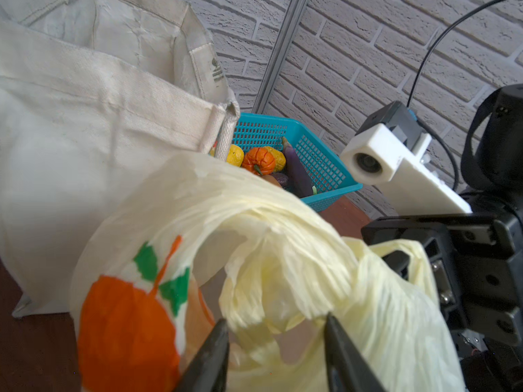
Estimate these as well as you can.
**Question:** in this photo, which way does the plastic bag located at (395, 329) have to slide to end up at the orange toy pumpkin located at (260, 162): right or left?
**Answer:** Left.

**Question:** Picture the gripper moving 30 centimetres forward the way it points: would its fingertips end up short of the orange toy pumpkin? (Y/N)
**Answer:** Y.

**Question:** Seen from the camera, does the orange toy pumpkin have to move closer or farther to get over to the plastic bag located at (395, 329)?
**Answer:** Closer.

